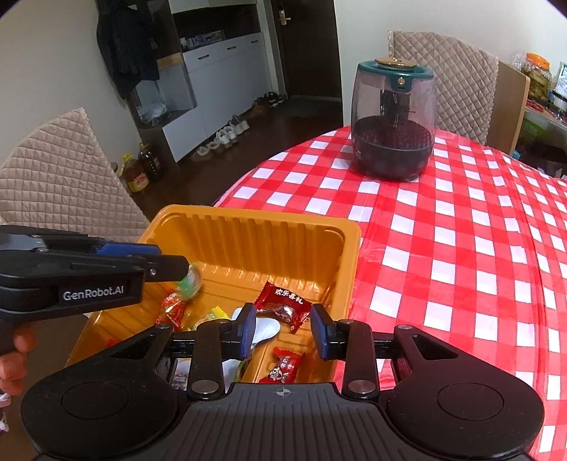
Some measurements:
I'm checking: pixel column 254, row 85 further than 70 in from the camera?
Yes.
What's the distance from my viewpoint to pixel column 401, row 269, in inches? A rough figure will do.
10 in.
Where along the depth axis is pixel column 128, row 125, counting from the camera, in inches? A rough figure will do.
70 in.
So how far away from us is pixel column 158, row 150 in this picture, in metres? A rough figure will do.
1.91 m.
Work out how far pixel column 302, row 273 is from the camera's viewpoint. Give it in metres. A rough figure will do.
0.26 m.
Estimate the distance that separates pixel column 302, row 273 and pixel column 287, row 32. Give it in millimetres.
3128 mm.
